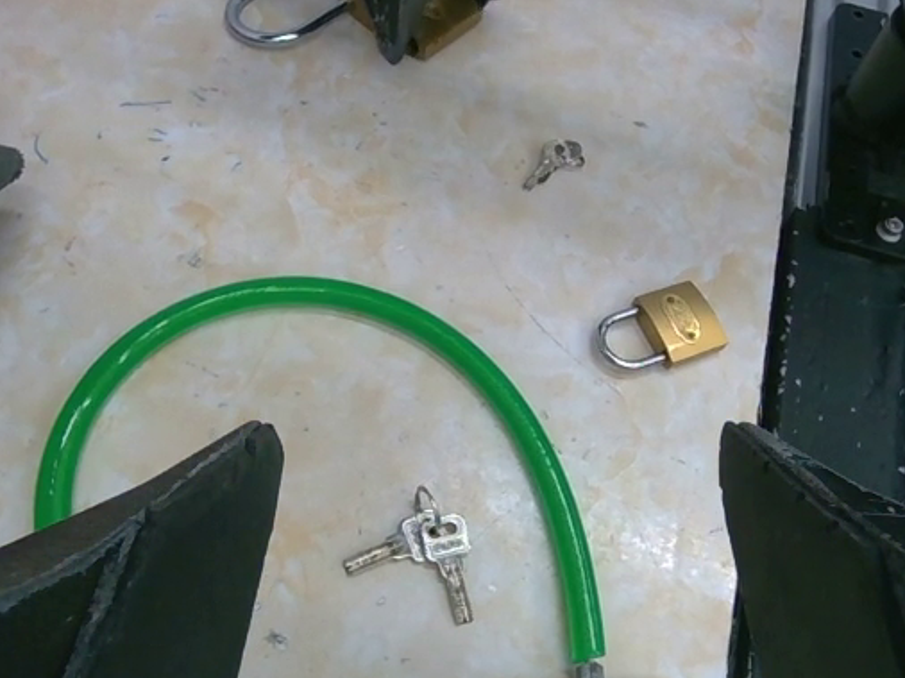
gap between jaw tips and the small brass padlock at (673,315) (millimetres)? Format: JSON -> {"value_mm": 224}
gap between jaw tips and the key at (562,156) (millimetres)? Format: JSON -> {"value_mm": 285}
